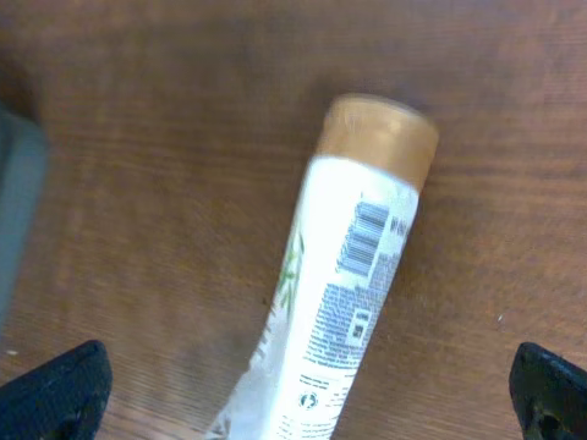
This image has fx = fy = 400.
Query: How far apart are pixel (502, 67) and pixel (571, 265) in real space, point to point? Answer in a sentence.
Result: The direct distance between pixel (502, 67) and pixel (571, 265) works out to 93 mm.
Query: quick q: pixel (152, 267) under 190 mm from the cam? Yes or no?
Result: no
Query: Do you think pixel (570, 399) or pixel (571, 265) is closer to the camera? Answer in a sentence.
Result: In the comparison between pixel (570, 399) and pixel (571, 265), the closer to the camera is pixel (570, 399).
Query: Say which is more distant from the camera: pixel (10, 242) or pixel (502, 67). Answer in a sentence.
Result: Between pixel (502, 67) and pixel (10, 242), the one that lies farther from the camera is pixel (10, 242).
